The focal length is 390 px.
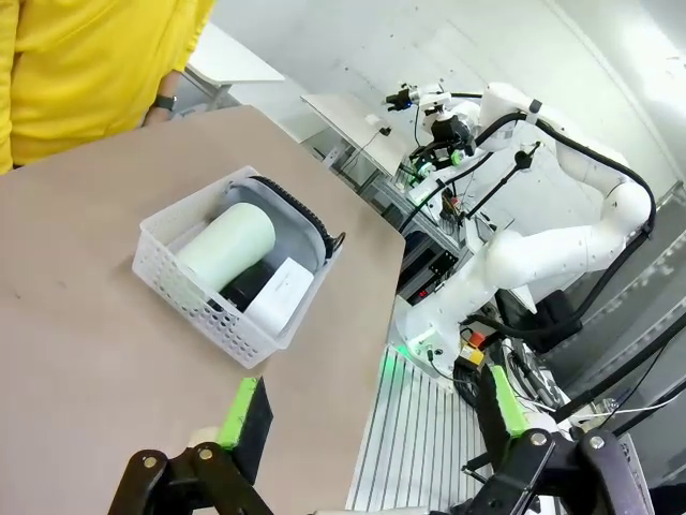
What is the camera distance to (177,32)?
52.8 centimetres

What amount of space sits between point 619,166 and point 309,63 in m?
3.09

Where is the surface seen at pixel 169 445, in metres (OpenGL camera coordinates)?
(-0.170, -0.178, -0.324)

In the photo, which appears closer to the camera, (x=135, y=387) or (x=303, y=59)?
(x=135, y=387)

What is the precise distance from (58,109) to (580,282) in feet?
13.62

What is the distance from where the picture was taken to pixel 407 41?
9.526ft

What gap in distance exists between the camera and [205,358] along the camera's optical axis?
1.386ft

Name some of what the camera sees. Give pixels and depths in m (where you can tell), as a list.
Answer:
- box (277, 297): 0.465 m
- dark stapler (249, 288)
- cup (226, 247): 0.464 m

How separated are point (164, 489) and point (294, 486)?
35.3 centimetres

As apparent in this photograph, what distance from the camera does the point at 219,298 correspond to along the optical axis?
395 millimetres

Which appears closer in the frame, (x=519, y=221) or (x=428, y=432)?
(x=428, y=432)

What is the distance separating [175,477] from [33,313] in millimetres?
345

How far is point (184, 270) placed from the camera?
0.39m

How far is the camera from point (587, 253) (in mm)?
747

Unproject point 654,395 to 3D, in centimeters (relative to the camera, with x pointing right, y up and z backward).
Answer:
(222.6, -94.3, -202.0)

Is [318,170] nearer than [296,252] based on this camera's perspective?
No

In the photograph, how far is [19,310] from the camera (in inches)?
11.43

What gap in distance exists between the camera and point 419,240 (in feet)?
7.21
